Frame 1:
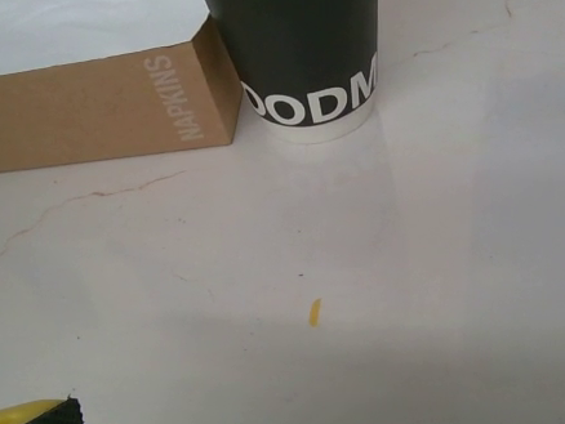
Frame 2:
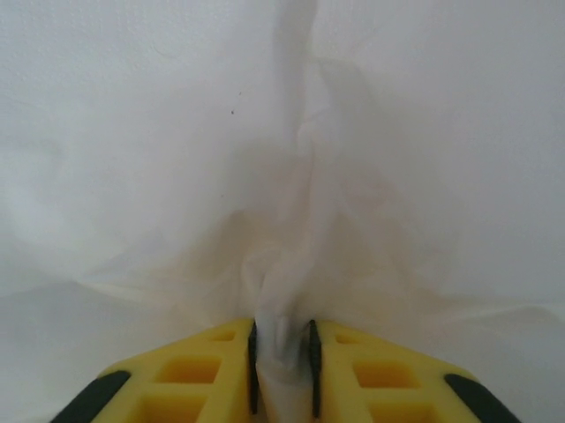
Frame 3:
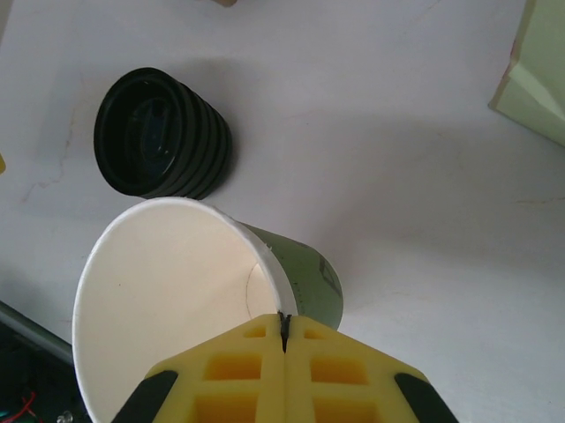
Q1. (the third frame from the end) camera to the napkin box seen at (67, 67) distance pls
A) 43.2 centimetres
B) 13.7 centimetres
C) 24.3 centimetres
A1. C)

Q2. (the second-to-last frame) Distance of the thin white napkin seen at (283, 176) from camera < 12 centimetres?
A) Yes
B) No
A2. A)

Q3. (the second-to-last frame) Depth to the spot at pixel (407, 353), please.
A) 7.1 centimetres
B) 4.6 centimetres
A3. A)

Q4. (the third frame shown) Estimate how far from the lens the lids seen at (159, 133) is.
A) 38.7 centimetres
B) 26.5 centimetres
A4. B)

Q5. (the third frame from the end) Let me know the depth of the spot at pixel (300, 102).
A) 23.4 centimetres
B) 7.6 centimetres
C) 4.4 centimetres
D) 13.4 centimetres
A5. A)

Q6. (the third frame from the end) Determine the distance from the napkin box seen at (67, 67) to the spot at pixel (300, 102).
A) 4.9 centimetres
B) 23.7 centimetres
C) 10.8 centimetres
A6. C)

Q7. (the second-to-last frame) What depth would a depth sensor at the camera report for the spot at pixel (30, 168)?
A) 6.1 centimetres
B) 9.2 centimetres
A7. B)

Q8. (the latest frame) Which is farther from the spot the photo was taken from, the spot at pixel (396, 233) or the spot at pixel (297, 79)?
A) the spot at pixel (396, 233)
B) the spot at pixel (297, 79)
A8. B)

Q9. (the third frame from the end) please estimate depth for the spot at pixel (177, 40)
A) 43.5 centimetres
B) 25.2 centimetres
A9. B)

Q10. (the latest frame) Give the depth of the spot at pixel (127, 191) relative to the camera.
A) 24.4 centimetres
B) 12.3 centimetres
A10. A)

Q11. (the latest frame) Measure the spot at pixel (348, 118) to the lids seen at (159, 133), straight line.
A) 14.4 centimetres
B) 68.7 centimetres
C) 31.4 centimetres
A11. A)

